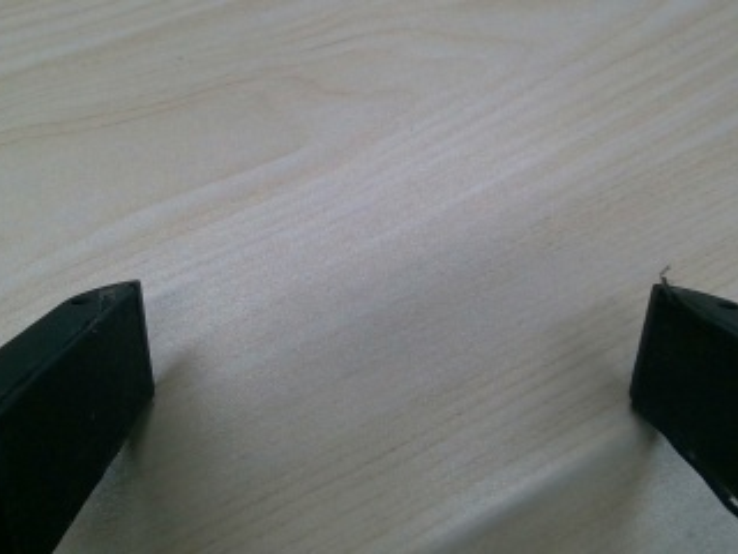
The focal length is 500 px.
Distance of the surface at (151, 481) from the lens? about 9.1 cm
How far is the surface at (31, 527) from the surface at (374, 478)? about 5.5 cm
I'm trying to tell which is farther from the camera, the surface at (81, 61) or the surface at (612, 354). the surface at (81, 61)
20 cm — is the surface at (499, 430) closer than that to the camera? Yes or no? yes
Pick the nearer of the surface at (374, 478) and the surface at (270, 135). the surface at (374, 478)
In this picture, how far from the camera is the surface at (31, 527)? about 5.9 cm
How long would a straight line from the surface at (499, 430) to the surface at (81, 61) be? about 14.6 cm
Say how far the surface at (612, 354) is from the surface at (270, 135). about 9.4 cm
